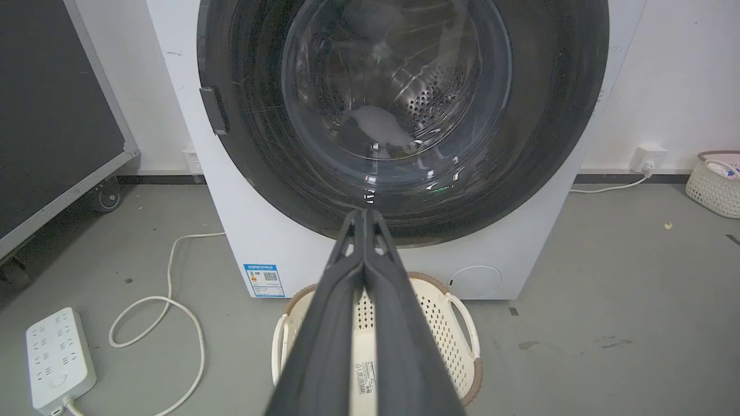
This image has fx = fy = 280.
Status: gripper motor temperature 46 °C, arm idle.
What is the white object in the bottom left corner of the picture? A power strip with several sockets.
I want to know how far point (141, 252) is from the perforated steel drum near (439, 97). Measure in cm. Best guess: 94.1 cm.
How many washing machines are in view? There is one washing machine.
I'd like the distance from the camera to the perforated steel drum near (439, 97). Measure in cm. Depth: 42.9 cm.
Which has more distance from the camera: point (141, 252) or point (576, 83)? Point (141, 252) lies farther out.
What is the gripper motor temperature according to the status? 46 °C.
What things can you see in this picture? I can see a front-loading washing machine, two baskets, a white power strip, white cables, a wall plug, a dark panel on wheels and the gripper.
